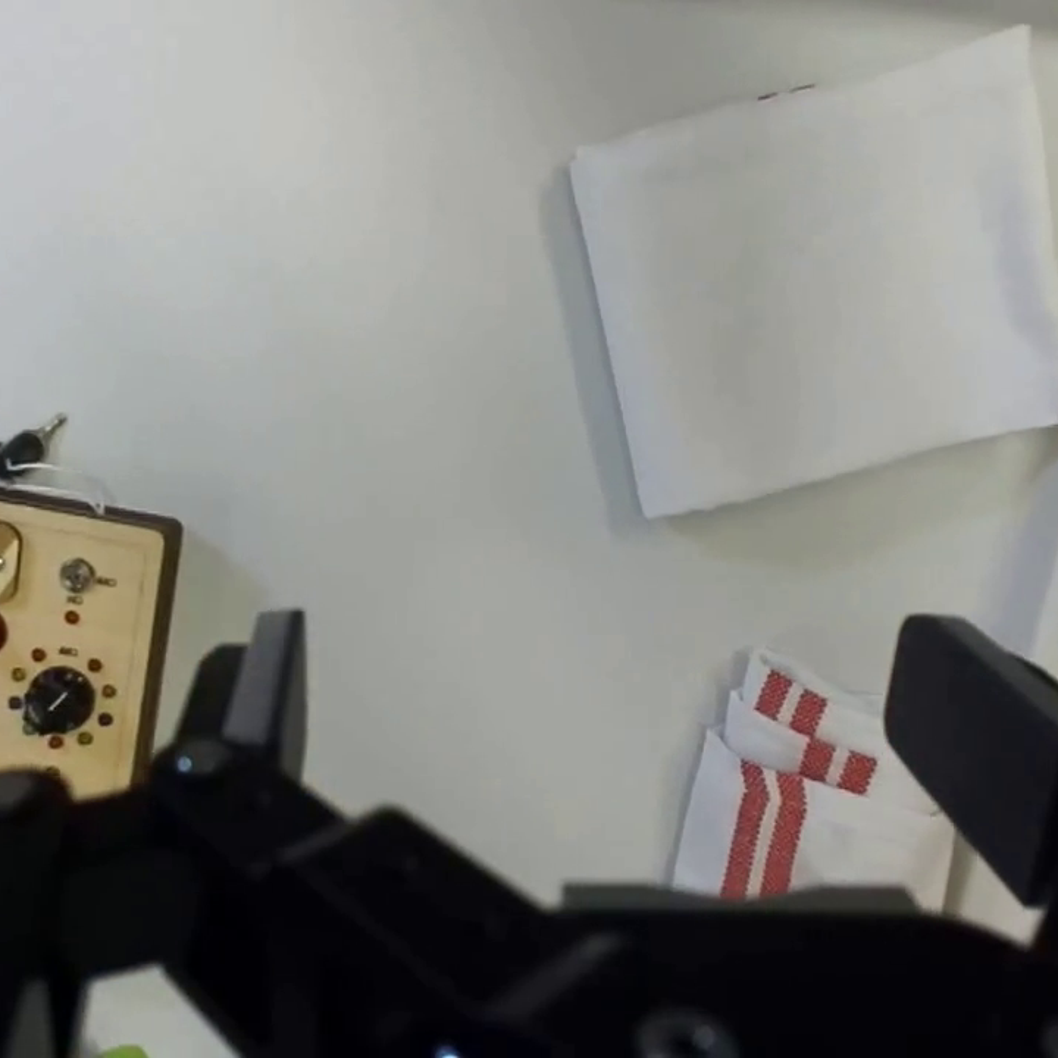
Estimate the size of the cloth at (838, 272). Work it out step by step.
Actual size ≈ 17.5 cm
Endpoints: (604, 328), (1051, 223)
Size in the image = √((1051 − 604)² + (328 − 223)²) = 459 px
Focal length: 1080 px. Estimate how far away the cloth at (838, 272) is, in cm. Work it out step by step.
Depth = focal length × actual size ÷ size in the image = 1080 × 17.5 ÷ 459 = 41.2 cm
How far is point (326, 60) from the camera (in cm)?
43.1
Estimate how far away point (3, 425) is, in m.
0.458
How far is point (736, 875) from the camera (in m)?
0.450
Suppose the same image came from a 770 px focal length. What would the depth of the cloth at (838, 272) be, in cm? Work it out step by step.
Depth = focal length × actual size ÷ size in the image = 770 × 17.5 ÷ 459 = 29.4 cm
